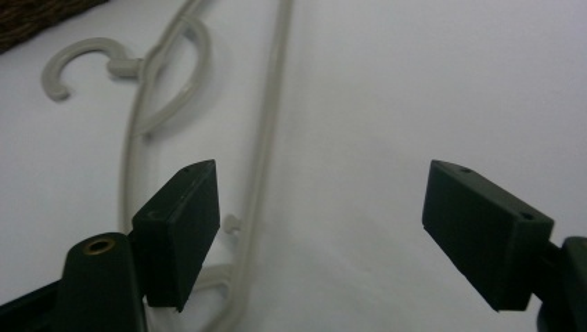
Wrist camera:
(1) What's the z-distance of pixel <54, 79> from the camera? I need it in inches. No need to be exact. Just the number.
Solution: 9
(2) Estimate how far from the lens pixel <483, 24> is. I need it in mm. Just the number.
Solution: 260
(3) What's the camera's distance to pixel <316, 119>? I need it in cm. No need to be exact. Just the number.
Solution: 22
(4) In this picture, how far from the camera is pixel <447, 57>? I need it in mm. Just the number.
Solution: 242
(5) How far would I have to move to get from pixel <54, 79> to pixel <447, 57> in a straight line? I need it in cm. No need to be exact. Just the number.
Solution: 31
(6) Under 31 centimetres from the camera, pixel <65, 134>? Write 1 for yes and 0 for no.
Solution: 1
